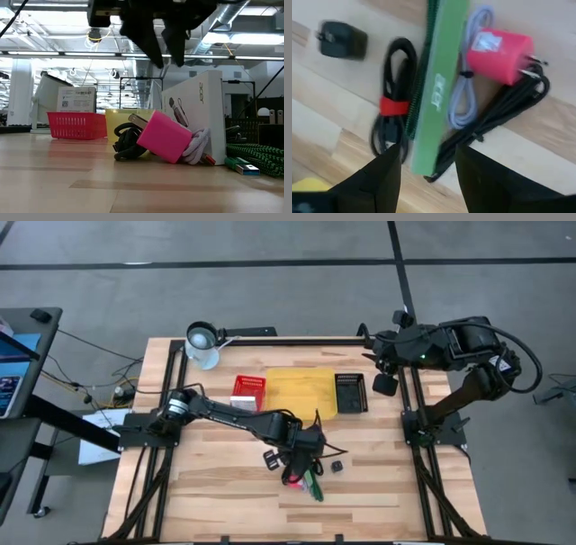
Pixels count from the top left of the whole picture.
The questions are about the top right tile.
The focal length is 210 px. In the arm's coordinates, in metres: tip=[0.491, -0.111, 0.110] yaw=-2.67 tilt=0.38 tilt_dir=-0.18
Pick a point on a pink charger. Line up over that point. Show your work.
Pink charger: at (496, 47)
Going straight down, the gripper lands at: (440, 141)
Gap right in the picture ≈ 0.036 m
Gap up in the picture ≈ 0.066 m
Picture right, in the arm's axes = (cos(yaw), sin(yaw)) = (cos(-2.67), sin(-2.67)) = (-0.891, -0.454)
Picture up, in the arm's axes = (-sin(yaw), cos(yaw)) = (0.454, -0.891)
Move = gap right · picture right + gap up · picture up = 0.036 · (-0.891, -0.454) + 0.066 · (0.454, -0.891) = (-0.002, -0.075) m
Target = tip + move = (0.491, -0.111) + (-0.002, -0.075) = (0.489, -0.186) m
Distance to move = √((-0.002)² + (-0.075)²) = 0.075 m
Lined up before moving (within 0.02 m)? 0.075 ≥ 0.02, so no
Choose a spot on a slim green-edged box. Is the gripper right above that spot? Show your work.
Slim green-edged box: at (433, 83)
Going straight down, the gripper lands at: (440, 141)
Gap right in the picture ≈ -0.004 m
Gap up in the picture ≈ 0.038 m
Picture right, in the arm's axes = (cos(yaw), sin(yaw)) = (cos(-2.67), sin(-2.67)) = (-0.891, -0.454)
Picture up, in the arm's axes = (-sin(yaw), cos(yaw)) = (0.454, -0.891)
Move = gap right · picture right + gap up · picture up = -0.004 · (-0.891, -0.454) + 0.038 · (0.454, -0.891) = (0.021, -0.032) m
Target = tip + move = (0.491, -0.111) + (0.021, -0.032) = (0.512, -0.143) m
Distance to move = √(0.021² + (-0.032)²) = 0.038 m
Lined up (within 0.02 m)? 0.038 ≥ 0.02, so no
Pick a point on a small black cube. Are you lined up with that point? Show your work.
Small black cube: at (341, 38)
Going straight down, the gripper lands at: (440, 141)
Gap right in the picture ≈ -0.096 m
Gap up in the picture ≈ 0.082 m
Picture right, in the arm's axes = (cos(yaw), sin(yaw)) = (cos(-2.67), sin(-2.67)) = (-0.891, -0.454)
Picture up, in the arm's axes = (-sin(yaw), cos(yaw)) = (0.454, -0.891)
Move = gap right · picture right + gap up · picture up = -0.096 · (-0.891, -0.454) + 0.082 · (0.454, -0.891) = (0.123, -0.029) m
Target = tip + move = (0.491, -0.111) + (0.123, -0.029) = (0.614, -0.140) m
Distance to move = √(0.123² + (-0.029)²) = 0.126 m
Lined up (within 0.02 m)? 0.126 ≥ 0.02, so no
